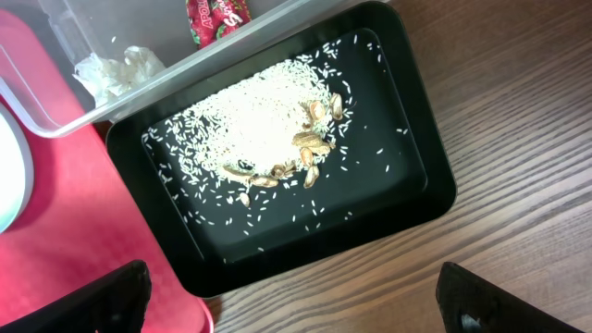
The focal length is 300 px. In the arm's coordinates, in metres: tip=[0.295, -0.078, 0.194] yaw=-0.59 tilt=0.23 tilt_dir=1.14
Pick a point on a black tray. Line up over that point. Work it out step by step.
Black tray: pixel (400, 198)
Going straight down, the gripper lands at: (302, 160)
Offset right in the image ≈ 0.096 m
Offset up in the image ≈ -0.038 m
Image right, in the arm's axes = (cos(yaw), sin(yaw)) = (cos(-0.59), sin(-0.59)) = (0.831, -0.556)
Image up, in the arm's axes = (-sin(yaw), cos(yaw)) = (0.556, 0.831)
Move = offset right × image right + offset up × image up = 0.096 × (0.831, -0.556) + (-0.038) × (0.556, 0.831) = (0.059, -0.085) m
Goal = tip + move = (0.295, -0.078) + (0.059, -0.085) = (0.354, -0.163) m
Distance to move = √(0.059² + (-0.085)²) = 0.103 m
Already lined up (within 0.02 m)? 0.103 ≥ 0.02, so no
